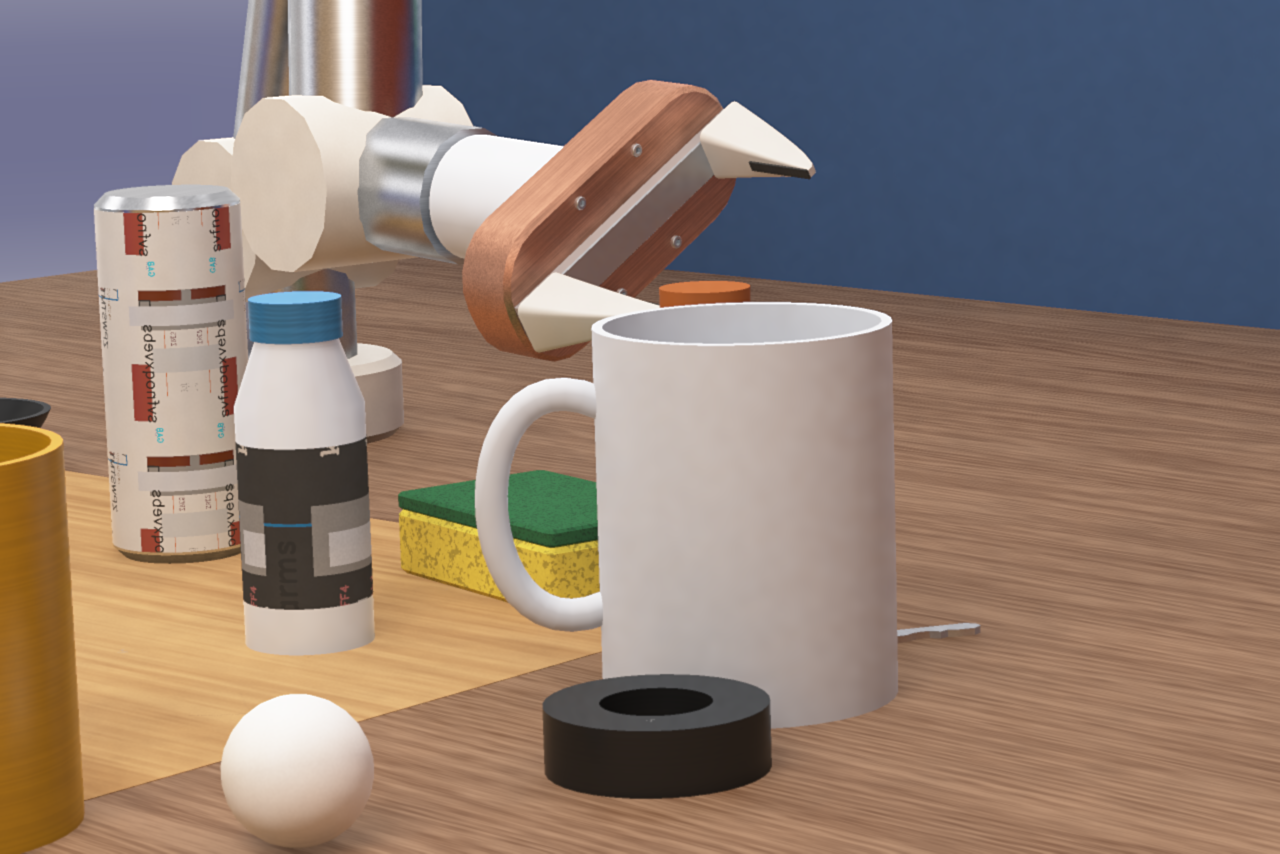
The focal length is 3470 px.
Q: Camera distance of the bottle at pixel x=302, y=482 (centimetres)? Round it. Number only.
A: 111
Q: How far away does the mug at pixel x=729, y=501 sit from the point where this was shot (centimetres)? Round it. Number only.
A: 100
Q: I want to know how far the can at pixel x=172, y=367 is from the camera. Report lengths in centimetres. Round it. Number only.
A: 125
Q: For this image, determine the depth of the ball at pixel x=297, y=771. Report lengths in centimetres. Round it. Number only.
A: 88
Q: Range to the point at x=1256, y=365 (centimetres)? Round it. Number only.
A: 165
